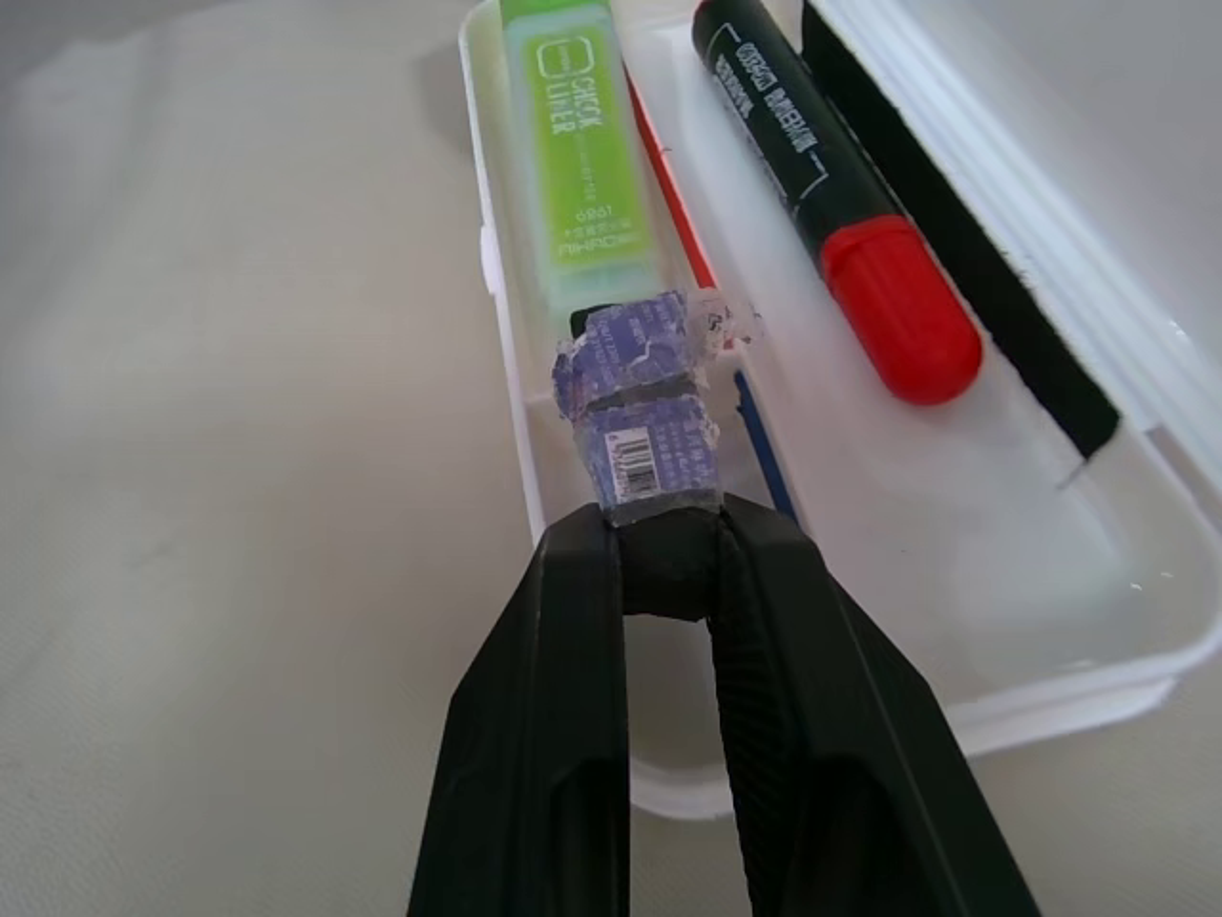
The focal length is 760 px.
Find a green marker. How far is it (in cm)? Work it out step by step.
Pixel: (575, 132)
Endpoints: (524, 169), (639, 146)
Apparent span = √((639 − 524)² + (169 − 146)²) = 117 px
Physical span ≈ 2.4 cm
Depth = focal length × physical span / apparent span = 760 × 2.4 / 117 = 15.6 cm
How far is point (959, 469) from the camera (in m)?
0.12
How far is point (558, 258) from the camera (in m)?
0.14
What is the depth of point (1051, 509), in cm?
11.8
